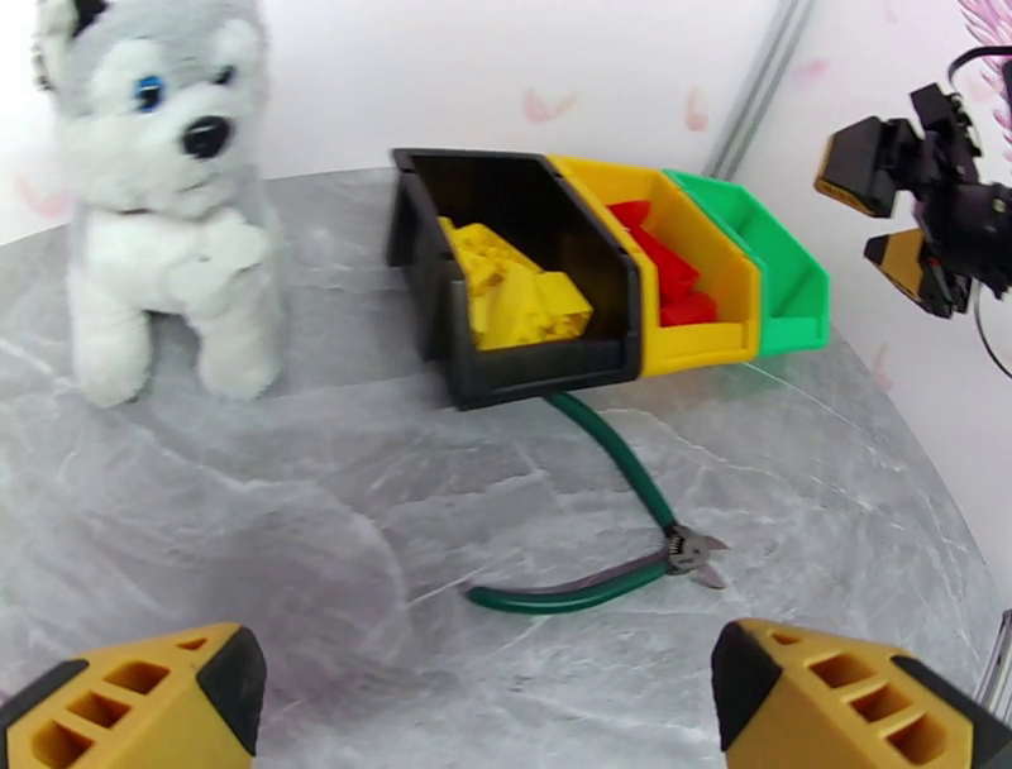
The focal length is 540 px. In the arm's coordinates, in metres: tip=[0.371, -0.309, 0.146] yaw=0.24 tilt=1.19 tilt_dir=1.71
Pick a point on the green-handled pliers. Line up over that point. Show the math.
Green-handled pliers: pixel (687, 548)
Spot straight below the gripper: (415, 717)
Error right in the image: about 0.141 m
Error up in the image: about 0.088 m
Image right, in the arm's axes = (cos(yaw), sin(yaw)) = (cos(0.24), sin(0.24)) = (0.971, 0.238)
Image up, in the arm's axes = (-sin(yaw), cos(yaw)) = (-0.238, 0.971)
Move = error right * image right + error up * image up = 0.141 * (0.971, 0.238) + 0.088 * (-0.238, 0.971) = (0.116, 0.119) m
Target = tip + move = (0.371, -0.309) + (0.116, 0.119) = (0.487, -0.190) m
Distance to move = sqrt(0.116^2 + 0.119^2) = 0.166 m
Lined up already (within 0.02 m)? 0.166 >= 0.02, so no
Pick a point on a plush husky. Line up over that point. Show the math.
Plush husky: pixel (156, 84)
Spot straight below the gripper: (415, 717)
Error right in the image: about -0.137 m
Error up in the image: about 0.153 m
Image right, in the arm's axes = (cos(yaw), sin(yaw)) = (cos(0.24), sin(0.24)) = (0.971, 0.238)
Image up, in the arm's axes = (-sin(yaw), cos(yaw)) = (-0.238, 0.971)
Move = error right * image right + error up * image up = -0.137 * (0.971, 0.238) + 0.153 * (-0.238, 0.971) = (-0.169, 0.116) m
Target = tip + move = (0.371, -0.309) + (-0.169, 0.116) = (0.202, -0.193) m
Distance to move = sqrt((-0.169)^2 + 0.116^2) = 0.205 m
Lined up already (within 0.02 m)? 0.205 >= 0.02, so no
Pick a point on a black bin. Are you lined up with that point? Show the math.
Black bin: pixel (514, 194)
Spot straight below the gripper: (415, 717)
Error right in the image: about 0.038 m
Error up in the image: about 0.338 m
Image right, in the arm's axes = (cos(yaw), sin(yaw)) = (cos(0.24), sin(0.24)) = (0.971, 0.238)
Image up, in the arm's axes = (-sin(yaw), cos(yaw)) = (-0.238, 0.971)
Move = error right * image right + error up * image up = 0.038 * (0.971, 0.238) + 0.338 * (-0.238, 0.971) = (-0.044, 0.337) m
Target = tip + move = (0.371, -0.309) + (-0.044, 0.337) = (0.327, 0.028) m
Distance to move = sqrt((-0.044)^2 + 0.337^2) = 0.340 m
Lined up (within 0.02 m)? 0.340 >= 0.02, so no
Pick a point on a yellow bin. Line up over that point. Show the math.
Yellow bin: pixel (729, 276)
Spot straight below the gripper: (415, 717)
Error right in the image: about 0.203 m
Error up in the image: about 0.284 m
Image right, in the arm's axes = (cos(yaw), sin(yaw)) = (cos(0.24), sin(0.24)) = (0.971, 0.238)
Image up, in the arm's axes = (-sin(yaw), cos(yaw)) = (-0.238, 0.971)
Move = error right * image right + error up * image up = 0.203 * (0.971, 0.238) + 0.284 * (-0.238, 0.971) = (0.130, 0.324) m
Target = tip + move = (0.371, -0.309) + (0.130, 0.324) = (0.501, 0.015) m
Distance to move = sqrt(0.130^2 + 0.324^2) = 0.349 m
Lined up already (within 0.02 m)? 0.349 >= 0.02, so no
